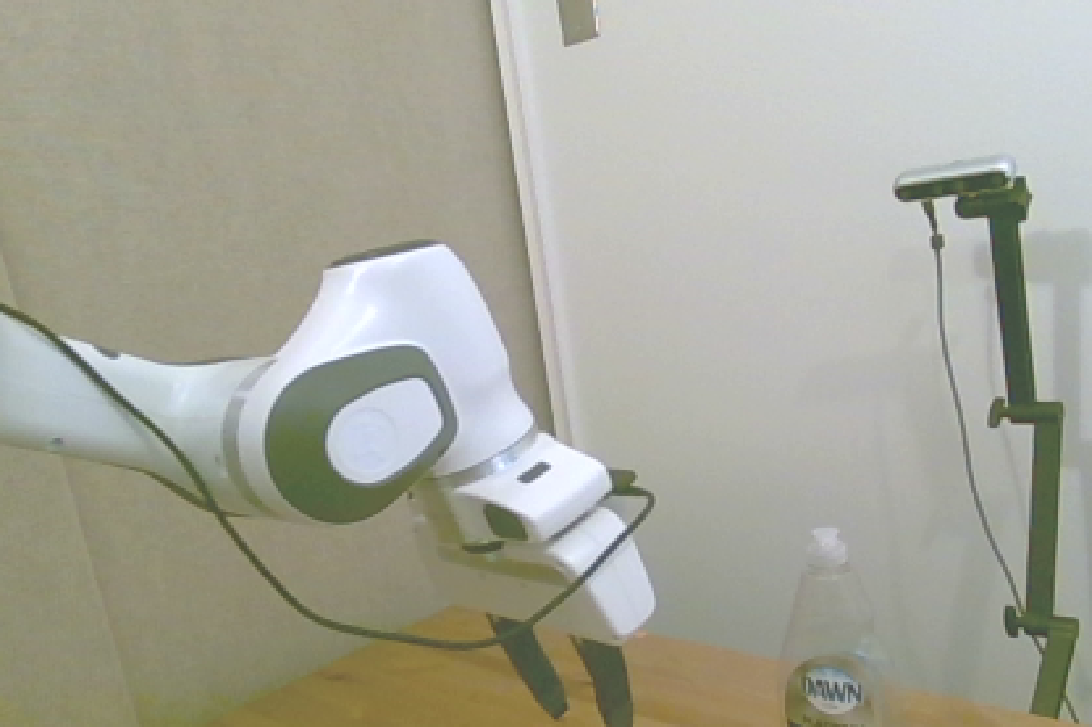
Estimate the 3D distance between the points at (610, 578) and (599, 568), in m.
0.010
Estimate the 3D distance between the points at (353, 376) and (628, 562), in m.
0.191
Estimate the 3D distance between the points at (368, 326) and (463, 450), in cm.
9.0
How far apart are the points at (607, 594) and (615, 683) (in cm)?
9.9
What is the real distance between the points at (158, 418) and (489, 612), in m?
0.253
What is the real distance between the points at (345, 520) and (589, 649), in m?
0.184
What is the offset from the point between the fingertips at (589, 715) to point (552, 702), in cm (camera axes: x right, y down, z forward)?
-2.7, -0.4, 2.3
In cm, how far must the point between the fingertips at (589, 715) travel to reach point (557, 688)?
3.8
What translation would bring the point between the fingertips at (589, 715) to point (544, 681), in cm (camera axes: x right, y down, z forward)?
-3.3, -2.1, 1.7
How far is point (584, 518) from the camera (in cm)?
60.3
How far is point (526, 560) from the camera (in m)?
0.635
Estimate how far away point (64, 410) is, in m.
0.540
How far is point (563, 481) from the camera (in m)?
0.597
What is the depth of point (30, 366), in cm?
52.3
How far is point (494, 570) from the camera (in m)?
0.667
